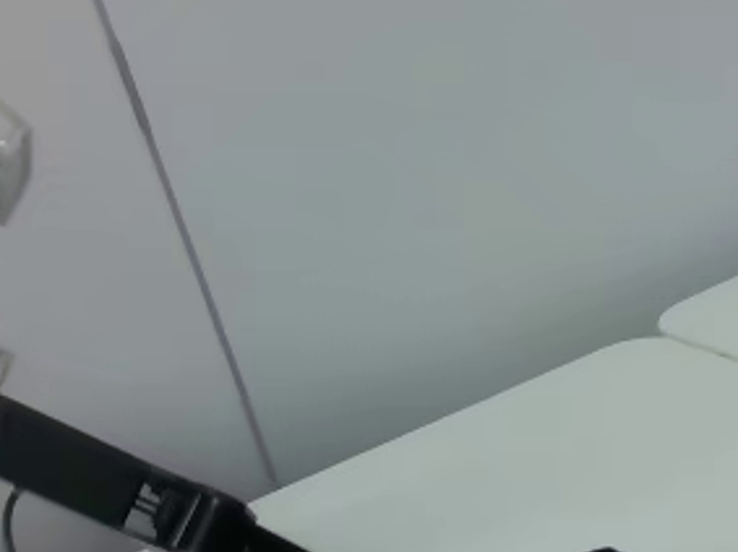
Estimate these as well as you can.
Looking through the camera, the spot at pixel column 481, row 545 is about 0.66 m away.
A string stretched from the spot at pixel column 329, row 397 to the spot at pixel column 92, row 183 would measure 0.17 m.
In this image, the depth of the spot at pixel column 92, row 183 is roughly 0.78 m.
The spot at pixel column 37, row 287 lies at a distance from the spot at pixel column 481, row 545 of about 0.27 m.
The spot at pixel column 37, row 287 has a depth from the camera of 0.79 m.
